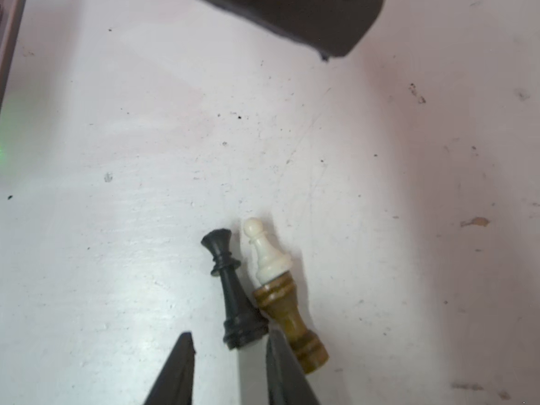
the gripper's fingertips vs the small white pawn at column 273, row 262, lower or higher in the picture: Lower.
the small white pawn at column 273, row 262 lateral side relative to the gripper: Right.
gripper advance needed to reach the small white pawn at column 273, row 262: 3 centimetres.
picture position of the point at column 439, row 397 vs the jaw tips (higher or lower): Lower.
